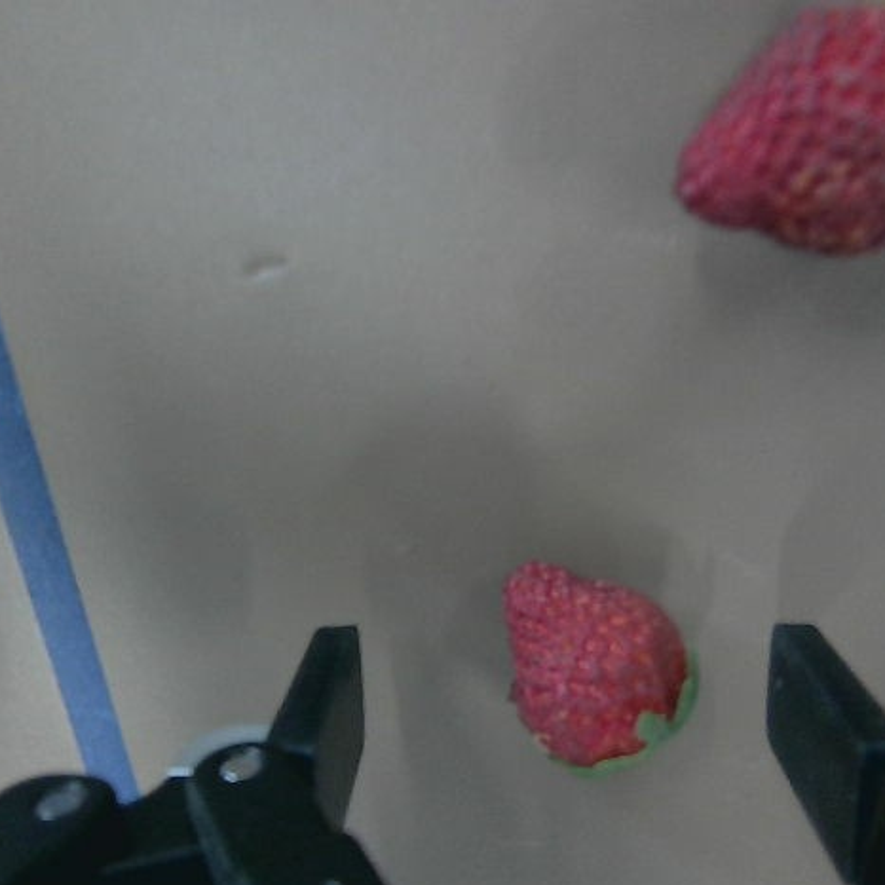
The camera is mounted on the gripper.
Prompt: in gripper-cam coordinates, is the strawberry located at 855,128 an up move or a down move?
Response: To face the strawberry located at 855,128 head-on, the arm should shift in its camera frame up.

